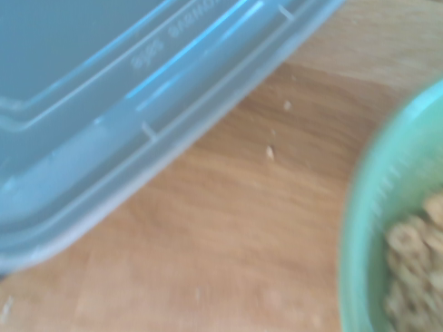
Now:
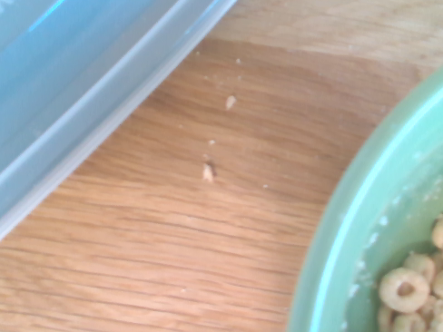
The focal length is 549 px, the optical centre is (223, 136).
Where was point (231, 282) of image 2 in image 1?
[283, 229]
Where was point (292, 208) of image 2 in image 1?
[327, 182]
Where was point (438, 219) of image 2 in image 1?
[426, 193]
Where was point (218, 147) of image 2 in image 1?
[277, 135]
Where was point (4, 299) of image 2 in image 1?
[128, 227]
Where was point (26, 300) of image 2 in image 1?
[143, 229]
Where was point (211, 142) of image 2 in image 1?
[273, 132]
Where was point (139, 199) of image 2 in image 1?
[221, 167]
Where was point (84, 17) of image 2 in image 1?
[225, 38]
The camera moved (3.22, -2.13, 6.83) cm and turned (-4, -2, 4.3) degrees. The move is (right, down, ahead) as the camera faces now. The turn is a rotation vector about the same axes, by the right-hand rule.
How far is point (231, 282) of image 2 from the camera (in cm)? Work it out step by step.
Match in image 1: (283, 229)
Lens distortion: small
Without the rotation = (283, 229) rotated by (4, 2, -4.3) degrees = (307, 185)
Disparity in y = 185 − 282 = -97 px
Pixels from centre = 185 − 136 = 49 px
Depth = (focal length × move down − pixels from centre × move ahead) / disparity = (549 × (-2.13) − 49 × 6.83) / (-97) = (-1169.37 − 334.67) / (-97) = -1504.04 / (-97) = 15.5 cm
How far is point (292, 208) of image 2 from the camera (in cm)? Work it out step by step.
Match in image 1: (327, 182)
Lens distortion: small
Without the rotation = (327, 182) rotated by (4, 2, -4.3) degrees = (348, 135)
Disparity in y = 135 − 208 = -73 px
Pixels from centre = 135 − 136 = -1 px
Depth = (focal length × move down − pixels from centre × move ahead) / disparity = (549 × (-2.13) − (-1) × 6.83) / (-73) = (-1169.37 − (-6.83)) / (-73) = -1162.54 / (-73) = 15.9 cm
